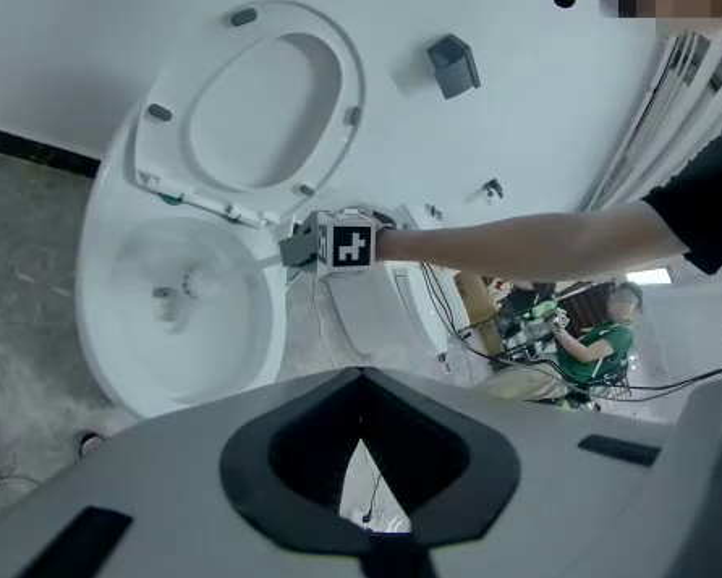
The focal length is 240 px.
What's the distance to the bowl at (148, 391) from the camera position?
27.3 cm
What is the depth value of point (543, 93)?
78.0 cm
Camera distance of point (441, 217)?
128.5 cm
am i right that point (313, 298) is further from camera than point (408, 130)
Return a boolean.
true
